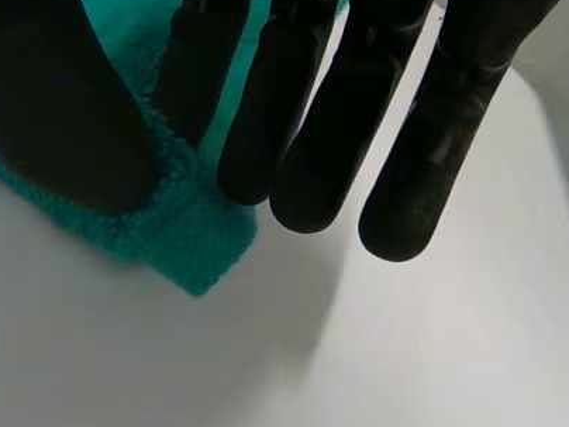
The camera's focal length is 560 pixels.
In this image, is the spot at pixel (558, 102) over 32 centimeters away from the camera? yes
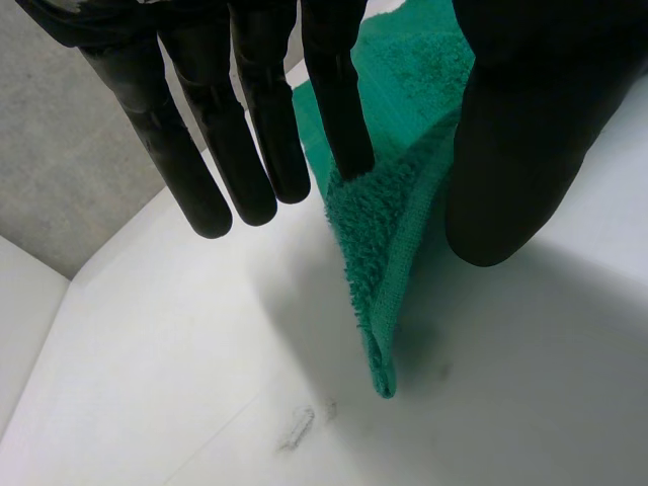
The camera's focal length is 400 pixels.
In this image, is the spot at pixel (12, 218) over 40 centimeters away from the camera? yes
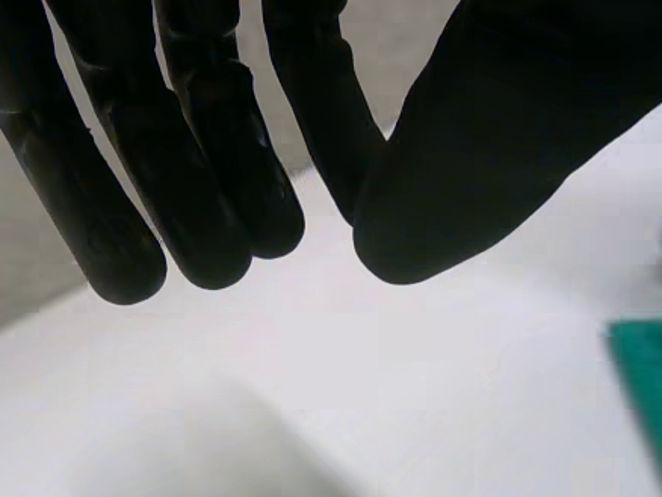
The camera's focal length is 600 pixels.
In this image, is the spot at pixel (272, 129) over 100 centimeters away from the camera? no
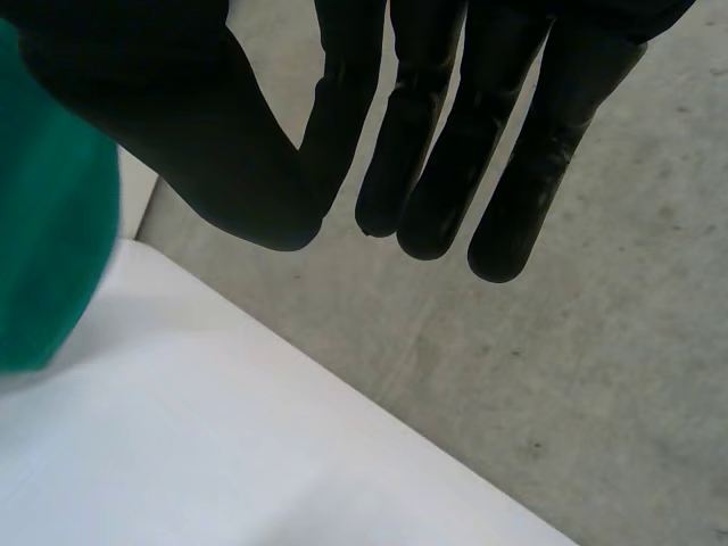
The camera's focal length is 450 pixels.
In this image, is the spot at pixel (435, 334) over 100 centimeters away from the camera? no
